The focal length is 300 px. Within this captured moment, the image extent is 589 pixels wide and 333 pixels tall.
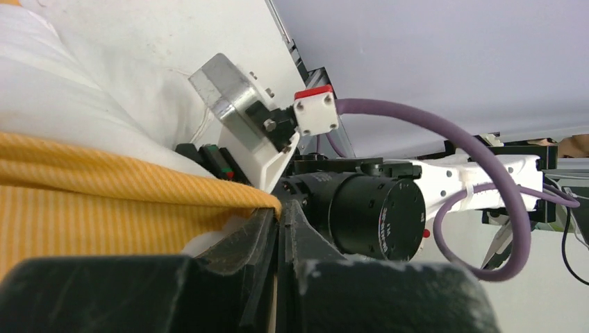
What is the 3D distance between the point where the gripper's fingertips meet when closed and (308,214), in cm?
7.6

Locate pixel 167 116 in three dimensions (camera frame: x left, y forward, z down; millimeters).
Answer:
(166, 396, -71)

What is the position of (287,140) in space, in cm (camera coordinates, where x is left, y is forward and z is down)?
(0.3, 15.4, -1.5)

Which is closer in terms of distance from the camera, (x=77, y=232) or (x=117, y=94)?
(x=77, y=232)

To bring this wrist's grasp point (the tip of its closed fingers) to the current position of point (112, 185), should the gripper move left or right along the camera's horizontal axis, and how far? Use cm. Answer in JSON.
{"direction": "left", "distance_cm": 7.2}

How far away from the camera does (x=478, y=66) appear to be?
0.58 meters

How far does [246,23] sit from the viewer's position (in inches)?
20.08

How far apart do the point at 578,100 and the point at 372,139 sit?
0.42m

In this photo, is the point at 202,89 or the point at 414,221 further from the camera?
the point at 414,221

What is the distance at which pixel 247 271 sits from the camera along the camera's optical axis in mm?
63

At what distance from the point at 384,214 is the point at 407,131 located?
25.26 inches

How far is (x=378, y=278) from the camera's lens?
0.03 metres

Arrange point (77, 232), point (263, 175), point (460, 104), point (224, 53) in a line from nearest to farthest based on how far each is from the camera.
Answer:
point (77, 232)
point (263, 175)
point (224, 53)
point (460, 104)

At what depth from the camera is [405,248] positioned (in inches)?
7.58

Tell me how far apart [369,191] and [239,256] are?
134 millimetres

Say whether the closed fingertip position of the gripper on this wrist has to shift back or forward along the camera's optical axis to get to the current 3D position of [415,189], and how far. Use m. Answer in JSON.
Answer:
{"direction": "forward", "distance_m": 0.047}

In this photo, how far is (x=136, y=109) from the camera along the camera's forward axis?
1.199 feet

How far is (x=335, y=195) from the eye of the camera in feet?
0.70

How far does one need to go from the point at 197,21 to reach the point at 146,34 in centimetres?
8.7

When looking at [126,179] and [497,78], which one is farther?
[497,78]

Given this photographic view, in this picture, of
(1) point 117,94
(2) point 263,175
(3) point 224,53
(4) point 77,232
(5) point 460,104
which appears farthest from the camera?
(5) point 460,104

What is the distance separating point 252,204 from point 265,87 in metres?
0.45

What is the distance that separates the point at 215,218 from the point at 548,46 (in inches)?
26.00

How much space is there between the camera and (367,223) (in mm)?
186

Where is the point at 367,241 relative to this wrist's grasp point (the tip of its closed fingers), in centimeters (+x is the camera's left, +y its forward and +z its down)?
(-5.1, 3.8, 2.8)

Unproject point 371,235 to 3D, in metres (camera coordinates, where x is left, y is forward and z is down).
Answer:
(-0.048, 0.184, 0.040)

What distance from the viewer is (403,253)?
191mm
